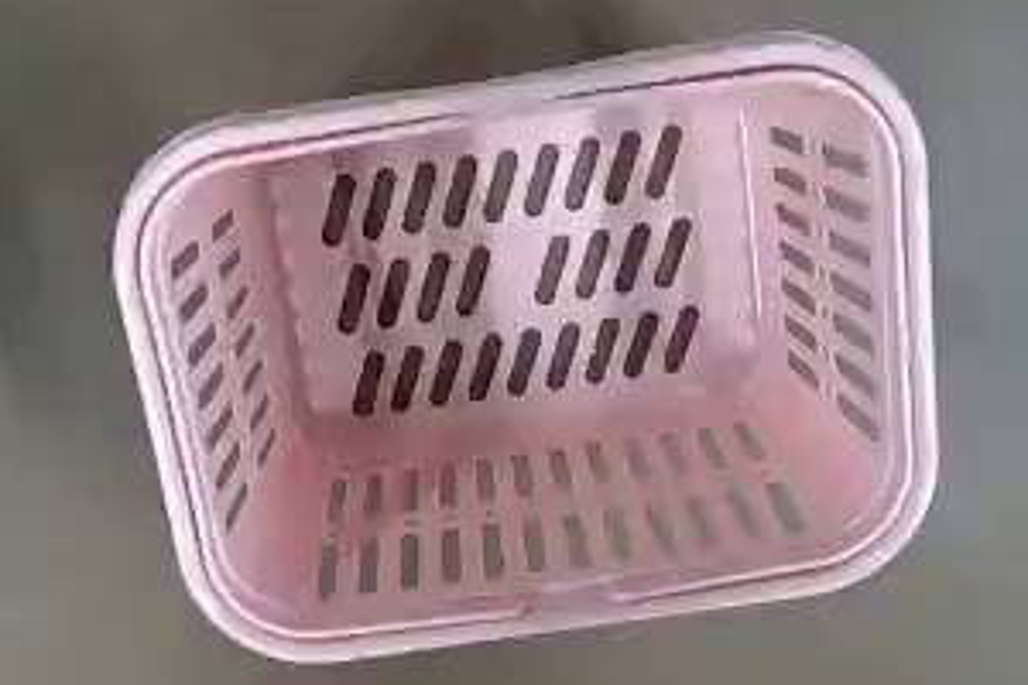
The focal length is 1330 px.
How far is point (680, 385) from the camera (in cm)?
61.7
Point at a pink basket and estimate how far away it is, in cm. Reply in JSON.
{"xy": [563, 347], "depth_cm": 61.2}
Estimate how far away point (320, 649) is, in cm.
48.2
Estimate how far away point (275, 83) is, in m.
0.58
